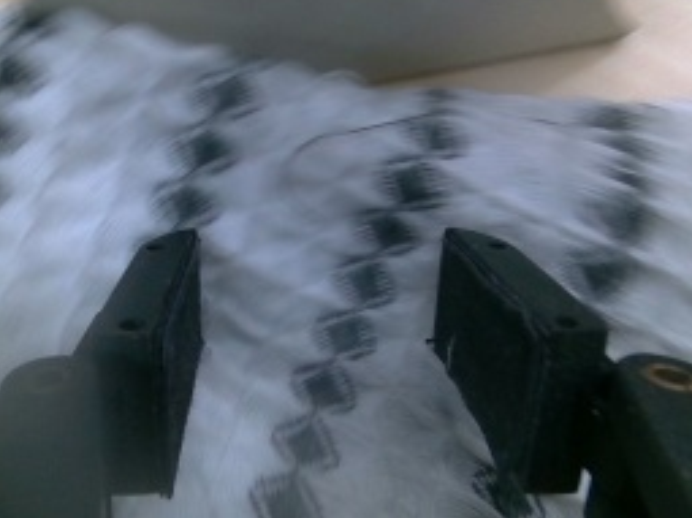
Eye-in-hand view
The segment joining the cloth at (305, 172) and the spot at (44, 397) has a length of 0.075m.
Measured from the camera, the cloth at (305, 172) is 0.124m away.
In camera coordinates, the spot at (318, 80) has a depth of 0.140m.
